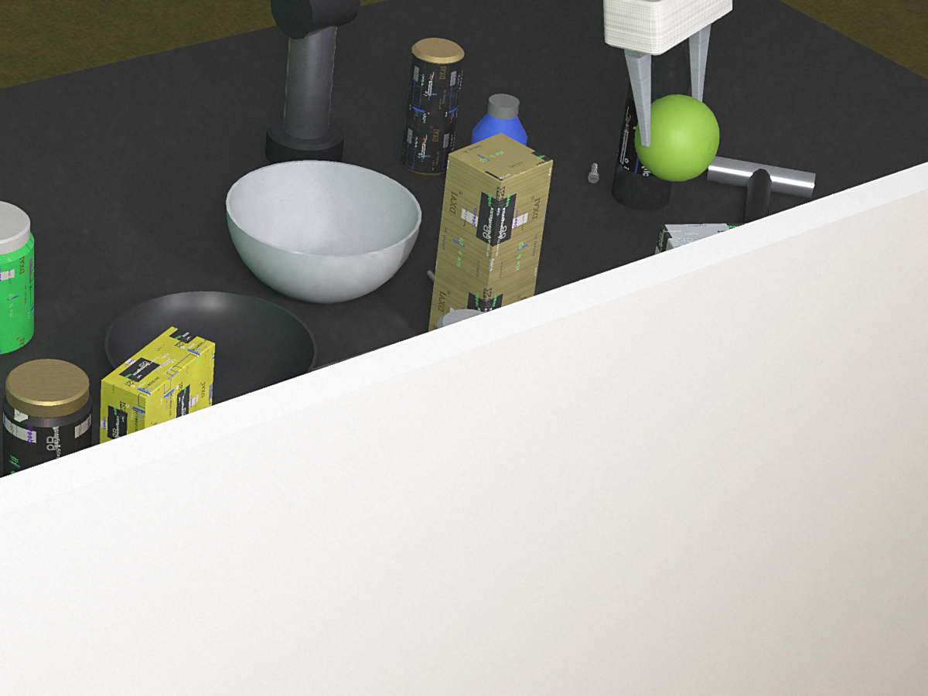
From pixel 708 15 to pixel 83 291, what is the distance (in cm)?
61.6

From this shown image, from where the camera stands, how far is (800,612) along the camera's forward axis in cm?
127.9

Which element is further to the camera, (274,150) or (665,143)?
(274,150)

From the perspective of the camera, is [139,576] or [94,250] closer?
[139,576]

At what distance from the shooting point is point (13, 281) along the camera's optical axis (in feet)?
6.176

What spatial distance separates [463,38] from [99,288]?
2.308 feet

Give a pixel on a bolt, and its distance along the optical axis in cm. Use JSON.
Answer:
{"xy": [593, 174], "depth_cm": 229.6}

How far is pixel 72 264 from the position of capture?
2.052 metres

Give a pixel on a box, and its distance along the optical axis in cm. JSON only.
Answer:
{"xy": [490, 226], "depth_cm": 189.9}

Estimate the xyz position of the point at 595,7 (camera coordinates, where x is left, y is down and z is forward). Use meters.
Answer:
(-0.158, -0.411, 2.680)

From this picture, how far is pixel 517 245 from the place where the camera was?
193.3 cm

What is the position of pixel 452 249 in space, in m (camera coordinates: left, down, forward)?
(0.010, -0.086, 1.943)

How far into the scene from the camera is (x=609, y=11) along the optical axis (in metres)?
1.836

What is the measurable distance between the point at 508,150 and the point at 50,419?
48.4 centimetres

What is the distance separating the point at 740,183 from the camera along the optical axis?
7.610 feet

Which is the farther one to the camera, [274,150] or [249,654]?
[274,150]

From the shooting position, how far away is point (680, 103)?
1.903 meters

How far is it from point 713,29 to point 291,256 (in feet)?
2.896

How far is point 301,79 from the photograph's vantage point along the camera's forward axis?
2.208m
